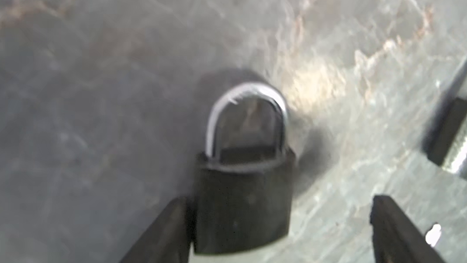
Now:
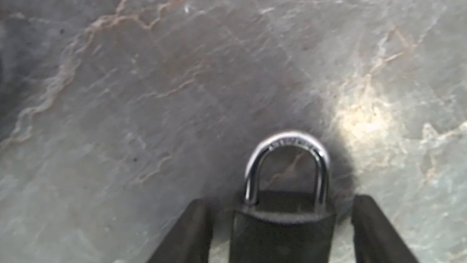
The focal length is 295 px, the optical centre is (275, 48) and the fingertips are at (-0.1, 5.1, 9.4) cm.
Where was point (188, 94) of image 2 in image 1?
[122, 76]
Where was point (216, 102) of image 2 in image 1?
[155, 77]
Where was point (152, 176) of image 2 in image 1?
[101, 173]
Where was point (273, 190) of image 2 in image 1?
[234, 148]
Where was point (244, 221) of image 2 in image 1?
[210, 177]
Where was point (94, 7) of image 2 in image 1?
out of view
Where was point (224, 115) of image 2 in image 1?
[167, 88]
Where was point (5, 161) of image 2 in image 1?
out of view
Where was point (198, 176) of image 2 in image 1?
[152, 158]
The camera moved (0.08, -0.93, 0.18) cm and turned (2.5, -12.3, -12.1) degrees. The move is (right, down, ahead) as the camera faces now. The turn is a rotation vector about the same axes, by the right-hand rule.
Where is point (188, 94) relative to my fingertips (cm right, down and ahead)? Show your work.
Match in image 1: (122, 76)
Lens distortion: small
Corrected for the turn = (122, 76) rotated by (-2.5, 12.3, 12.1) degrees = (191, 62)
Disparity in y = 62 − 94 = -32 px
Pixels from centre = 62 − 48 = 14 px
Depth = (focal length × move down − pixels from centre × move ahead) / disparity = (295 × (-0.93) − 14 × 0.18) / (-32) = (-274.35 − 2.52) / (-32) = -276.87 / (-32) = 8.7 cm
Right of the camera = (x − centre x) × depth / focal length = (188 − 275) × 8.7 / 295 = -2.6 cm
Down from the camera = (y − centre y) × depth / focal length = (94 − 48) × 8.7 / 295 = 1.4 cm
From the fingertips = (right, down, depth) − fingertips = (-2.6, 1.4, 8.7) − (-0.1, 5.1, 9.4) = (-2.5, -3.7, -0.7) cm
If I closed now, would that point be between the fingertips? no
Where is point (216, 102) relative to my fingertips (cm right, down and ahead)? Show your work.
Match in image 1: (155, 77)
Lens distortion: small
Corrected for the turn = (155, 77) rotated by (-2.5, 12.3, 12.1) degrees = (219, 70)
Disparity in y = 70 − 102 = -32 px
Pixels from centre = 70 − 48 = 22 px
Depth = (focal length × move down − pixels from centre × move ahead) / disparity = (295 × (-0.93) − 22 × 0.18) / (-32) = (-274.35 − 3.96) / (-32) = -278.31 / (-32) = 8.7 cm
Right of the camera = (x − centre x) × depth / focal length = (216 − 275) × 8.7 / 295 = -1.7 cm
Down from the camera = (y − centre y) × depth / focal length = (102 − 48) × 8.7 / 295 = 1.6 cm
From the fingertips = (right, down, depth) − fingertips = (-1.7, 1.6, 8.7) − (-0.1, 5.1, 9.4) = (-1.6, -3.5, -0.7) cm
If I closed now, would that point be between the fingertips? no
